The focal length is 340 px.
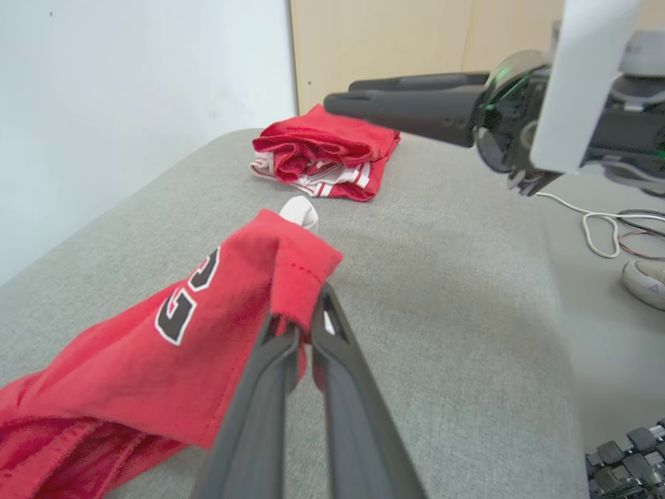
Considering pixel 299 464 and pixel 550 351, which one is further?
pixel 550 351

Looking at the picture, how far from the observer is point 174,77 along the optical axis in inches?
28.02

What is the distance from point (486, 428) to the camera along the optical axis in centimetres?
19.8

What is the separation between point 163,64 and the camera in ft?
2.222

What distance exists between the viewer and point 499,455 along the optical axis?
188 mm

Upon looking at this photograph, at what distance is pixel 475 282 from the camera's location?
0.925 feet

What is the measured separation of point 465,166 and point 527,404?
0.302 m

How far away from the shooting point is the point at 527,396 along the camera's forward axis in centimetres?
21.1

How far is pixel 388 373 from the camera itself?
22.2 cm

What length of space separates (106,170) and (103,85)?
15.3 centimetres

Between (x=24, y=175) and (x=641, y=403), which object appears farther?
(x=641, y=403)

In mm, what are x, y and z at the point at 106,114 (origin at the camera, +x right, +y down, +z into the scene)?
(-414, -248, 580)

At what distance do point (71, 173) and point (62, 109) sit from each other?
0.344 feet

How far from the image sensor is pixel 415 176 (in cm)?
42.7

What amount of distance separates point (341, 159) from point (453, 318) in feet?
0.670

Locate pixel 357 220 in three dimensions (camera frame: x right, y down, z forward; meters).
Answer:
(0.025, -0.030, 0.360)

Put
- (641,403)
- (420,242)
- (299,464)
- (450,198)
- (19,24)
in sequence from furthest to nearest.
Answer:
(641,403)
(19,24)
(450,198)
(420,242)
(299,464)
